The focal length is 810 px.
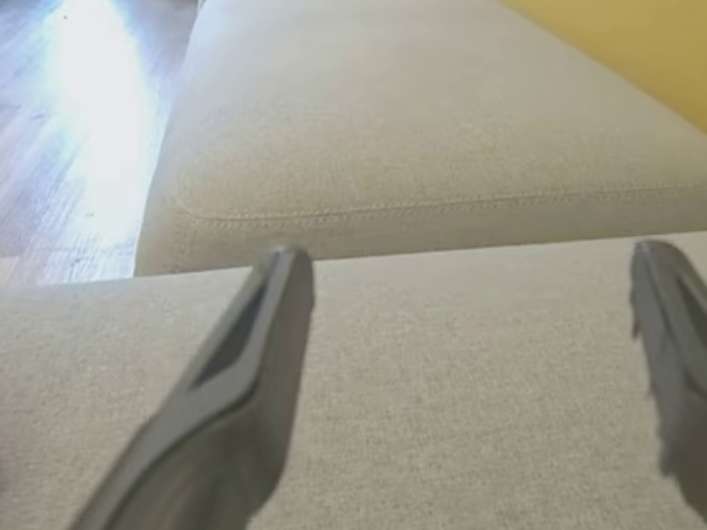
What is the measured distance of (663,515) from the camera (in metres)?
0.289

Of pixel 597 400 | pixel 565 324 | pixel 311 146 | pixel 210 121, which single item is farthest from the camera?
pixel 210 121

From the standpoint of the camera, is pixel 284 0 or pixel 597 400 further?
pixel 284 0

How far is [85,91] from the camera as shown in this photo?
2135mm

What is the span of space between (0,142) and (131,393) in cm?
158.6

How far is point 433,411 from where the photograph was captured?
35.1 cm

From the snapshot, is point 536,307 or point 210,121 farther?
point 210,121

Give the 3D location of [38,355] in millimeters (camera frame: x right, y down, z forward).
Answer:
(-152, 43, 421)

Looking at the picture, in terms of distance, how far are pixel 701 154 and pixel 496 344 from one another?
1.473 ft

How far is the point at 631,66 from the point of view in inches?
40.19

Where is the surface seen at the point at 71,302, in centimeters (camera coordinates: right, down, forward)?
(-15.4, 2.0, 47.5)

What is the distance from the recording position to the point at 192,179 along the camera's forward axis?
70.9cm

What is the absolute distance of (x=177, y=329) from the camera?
434 millimetres

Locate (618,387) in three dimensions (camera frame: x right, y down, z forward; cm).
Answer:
(11.9, 5.5, 35.5)

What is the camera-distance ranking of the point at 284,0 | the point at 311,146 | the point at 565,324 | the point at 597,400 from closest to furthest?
the point at 597,400, the point at 565,324, the point at 311,146, the point at 284,0

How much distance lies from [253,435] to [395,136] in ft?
2.170

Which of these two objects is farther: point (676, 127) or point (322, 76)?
point (322, 76)

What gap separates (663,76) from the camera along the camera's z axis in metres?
0.938

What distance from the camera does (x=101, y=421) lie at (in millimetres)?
362

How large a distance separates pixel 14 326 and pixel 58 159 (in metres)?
1.338

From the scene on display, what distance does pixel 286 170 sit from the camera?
0.691 m

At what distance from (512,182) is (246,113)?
282 millimetres

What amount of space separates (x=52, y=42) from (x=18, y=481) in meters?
2.571
